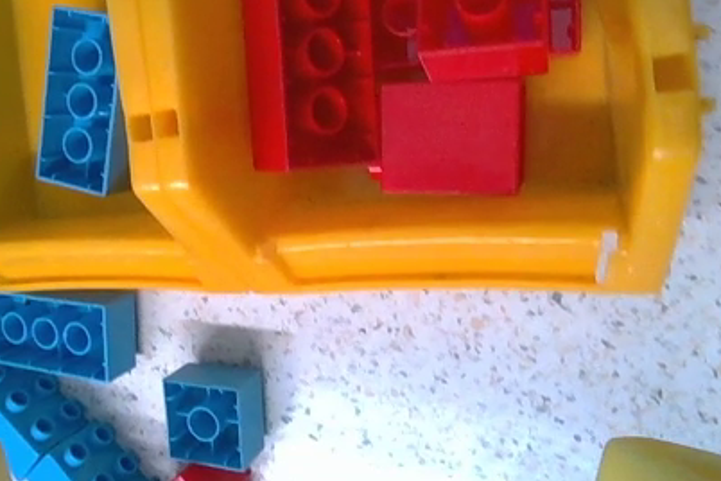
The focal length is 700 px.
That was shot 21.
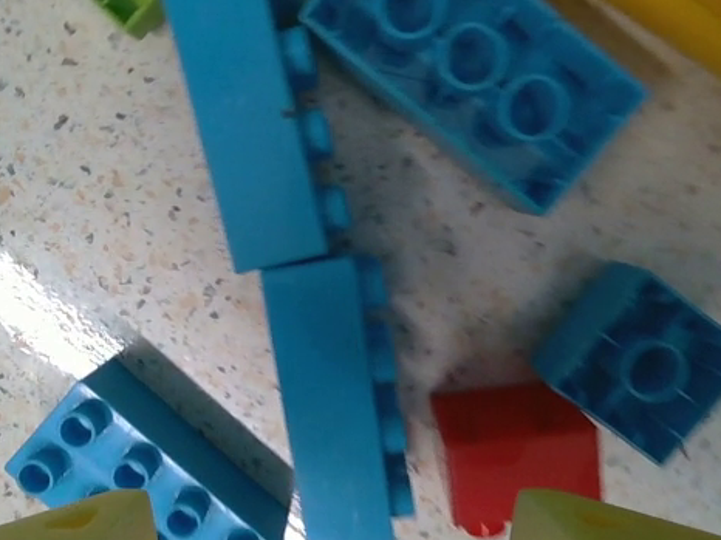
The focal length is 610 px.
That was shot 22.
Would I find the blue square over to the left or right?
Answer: right
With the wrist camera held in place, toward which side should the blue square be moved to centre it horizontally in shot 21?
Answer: right
